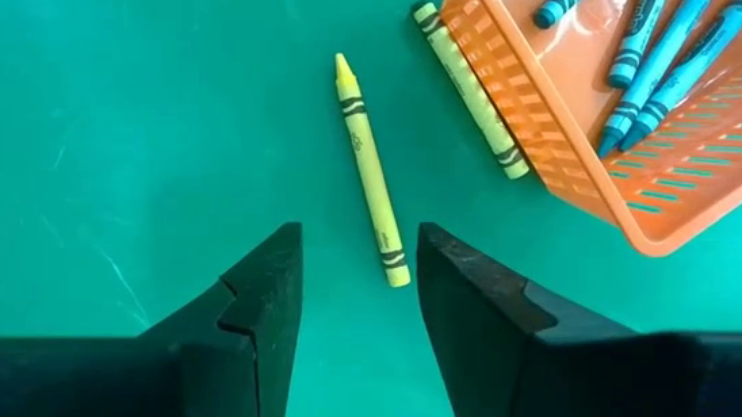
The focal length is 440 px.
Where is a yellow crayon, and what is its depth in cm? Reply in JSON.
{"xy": [397, 270], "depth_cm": 16.8}
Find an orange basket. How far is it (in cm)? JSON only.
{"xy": [670, 184], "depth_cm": 14.4}
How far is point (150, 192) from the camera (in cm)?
16.8
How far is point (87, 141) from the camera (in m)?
0.17
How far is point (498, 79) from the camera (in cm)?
15.3
